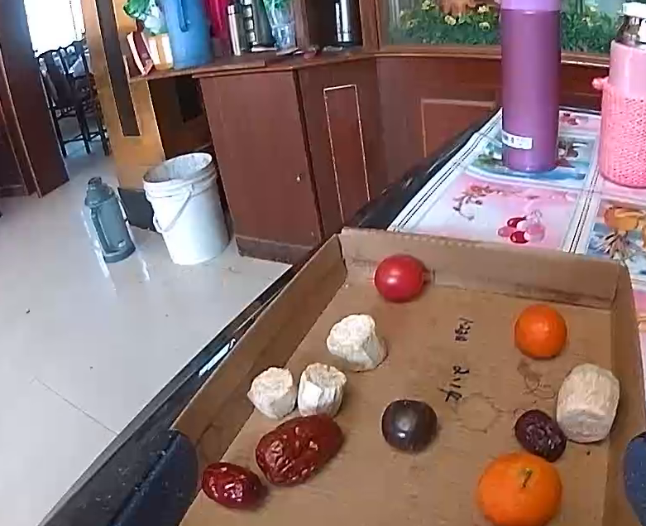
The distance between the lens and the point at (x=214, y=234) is 199.1 cm.
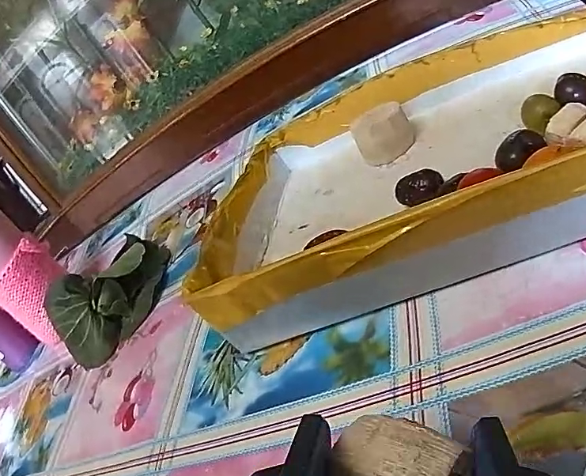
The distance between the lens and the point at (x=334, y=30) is 107.6 cm.
